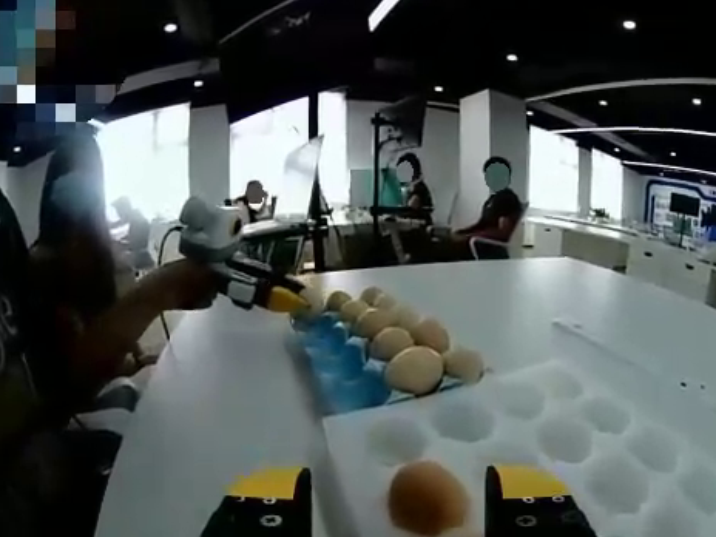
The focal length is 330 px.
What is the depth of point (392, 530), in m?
0.14
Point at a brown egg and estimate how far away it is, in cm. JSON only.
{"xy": [428, 499], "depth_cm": 14.0}
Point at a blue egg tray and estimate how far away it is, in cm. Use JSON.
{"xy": [349, 378], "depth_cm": 28.2}
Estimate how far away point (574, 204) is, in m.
5.81
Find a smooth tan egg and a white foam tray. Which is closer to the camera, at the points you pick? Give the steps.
Smooth tan egg: pixel (414, 371), depth ~ 26.4 cm
White foam tray: pixel (647, 489), depth ~ 13.7 cm
Depths: 13.7 < 26.4
Closer to the camera: white foam tray
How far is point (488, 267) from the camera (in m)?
0.86
